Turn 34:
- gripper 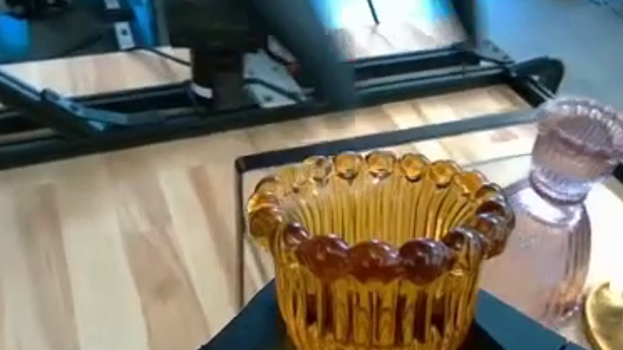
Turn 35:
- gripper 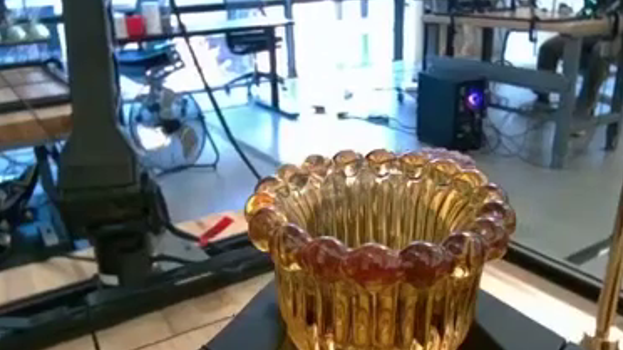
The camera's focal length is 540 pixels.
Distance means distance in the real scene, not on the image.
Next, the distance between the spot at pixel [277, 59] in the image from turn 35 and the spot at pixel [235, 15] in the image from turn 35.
52.6 cm
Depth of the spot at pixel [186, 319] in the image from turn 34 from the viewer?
39.6 cm
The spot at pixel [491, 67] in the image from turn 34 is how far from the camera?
69.3 cm
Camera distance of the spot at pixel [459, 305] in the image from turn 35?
7.5 cm
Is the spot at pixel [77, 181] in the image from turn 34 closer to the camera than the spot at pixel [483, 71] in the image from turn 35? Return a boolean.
true
